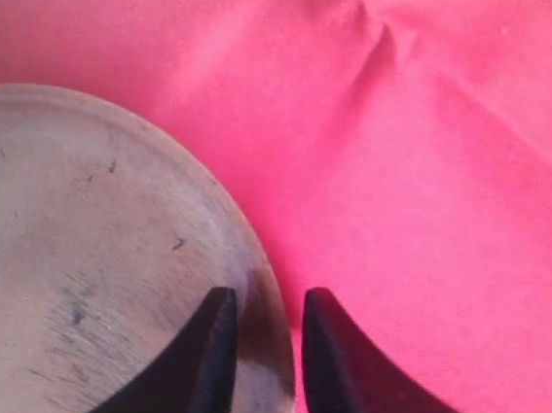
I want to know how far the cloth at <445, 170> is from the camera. The distance between the lens and the cloth at <445, 170> is 11.9 cm.
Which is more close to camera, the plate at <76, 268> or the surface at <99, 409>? Comparing how far the plate at <76, 268> and the surface at <99, 409> are from the camera, the nearer is the surface at <99, 409>.
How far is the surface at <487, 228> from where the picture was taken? The surface at <487, 228> appears at a camera distance of 11.8 cm.
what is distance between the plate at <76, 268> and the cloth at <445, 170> Going straight from the plate at <76, 268> to the cloth at <445, 170> covers 10.2 cm.
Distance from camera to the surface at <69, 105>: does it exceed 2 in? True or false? true
